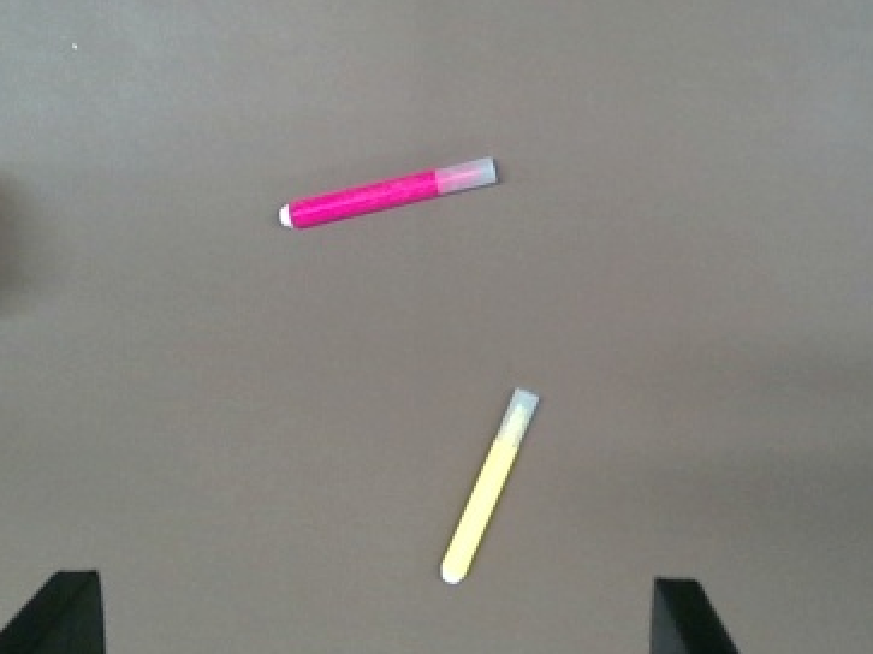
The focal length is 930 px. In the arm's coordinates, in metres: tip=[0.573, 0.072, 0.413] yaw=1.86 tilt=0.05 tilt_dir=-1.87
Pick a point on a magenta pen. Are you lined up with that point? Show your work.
Magenta pen: pixel (388, 193)
Spot straight below the gripper: (454, 296)
Error right in the picture ~ -0.039 m
Error up in the picture ~ 0.065 m
Picture right, in the arm's axes = (cos(yaw), sin(yaw)) = (cos(1.86), sin(1.86)) = (-0.285, 0.958)
Picture up, in the arm's axes = (-sin(yaw), cos(yaw)) = (-0.958, -0.285)
Move = error right * picture right + error up * picture up = -0.039 * (-0.285, 0.958) + 0.065 * (-0.958, -0.285) = (-0.051, -0.056) m
New position = tip + move = (0.573, 0.072) + (-0.051, -0.056) = (0.522, 0.016) m
Distance to move = sqrt((-0.051)**2 + (-0.056)**2) = 0.076 m
Lined up (within 0.02 m)? 0.076 >= 0.02, so no
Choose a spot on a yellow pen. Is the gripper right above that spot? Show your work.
Yellow pen: pixel (491, 489)
Spot straight below the gripper: (454, 296)
Error right in the picture ~ 0.022 m
Error up in the picture ~ -0.123 m
Picture right, in the arm's axes = (cos(yaw), sin(yaw)) = (cos(1.86), sin(1.86)) = (-0.285, 0.958)
Picture up, in the arm's axes = (-sin(yaw), cos(yaw)) = (-0.958, -0.285)
Move = error right * picture right + error up * picture up = 0.022 * (-0.285, 0.958) + (-0.123) * (-0.958, -0.285) = (0.112, 0.056) m
New position = tip + move = (0.573, 0.072) + (0.112, 0.056) = (0.685, 0.128) m
Distance to move = sqrt(0.112**2 + 0.056**2) = 0.125 m
Lined up (within 0.02 m)? 0.125 >= 0.02, so no
